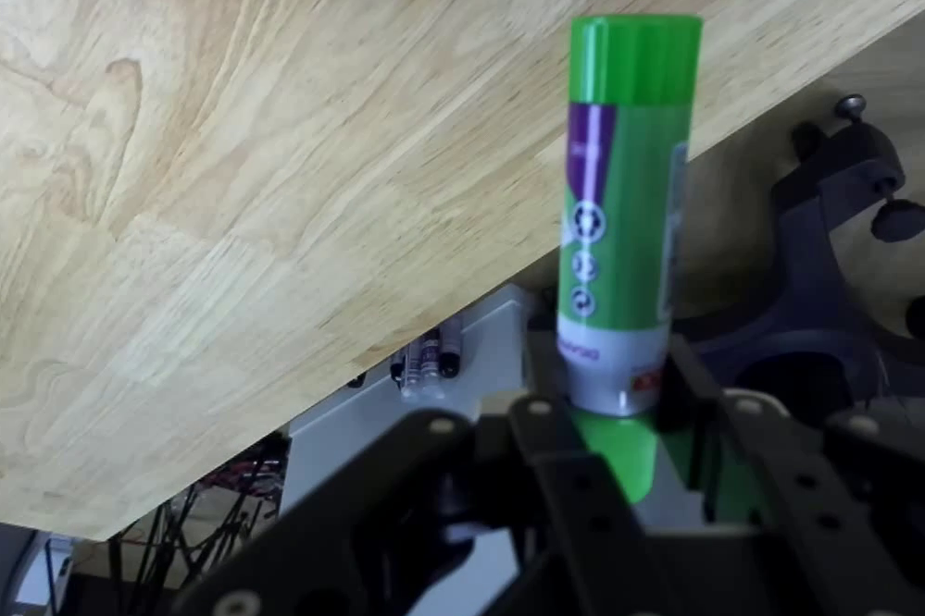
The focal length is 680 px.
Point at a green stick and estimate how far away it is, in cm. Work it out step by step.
Pixel: (626, 212)
Edges: (561, 248), (675, 259)
Span in pixels = √((675 - 561)² + (259 - 248)²) = 115 px
True span ≈ 2.4 cm
Depth = focal length × true span / span in pixels = 680 × 2.4 / 115 = 14.2 cm
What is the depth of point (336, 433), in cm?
203.7
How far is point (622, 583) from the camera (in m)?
0.076
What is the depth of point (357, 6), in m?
0.319
